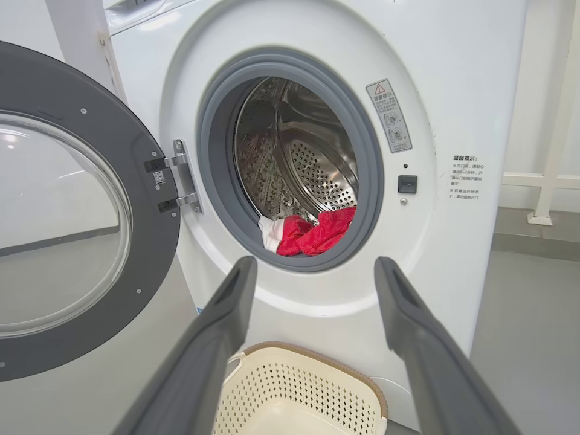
The camera sees point (196, 197) at a depth of 23.0 in.
Looking through the camera, point (460, 291) is about 13.6 in away.
Measured from the camera, the clothes seen at (312, 232) sits behind point (195, 24) by 4.8 in.
From point (386, 23) to point (195, 24) it is 10.7 in.
Depth-wise, point (167, 333) exceeds point (324, 262) by 15.8 in.
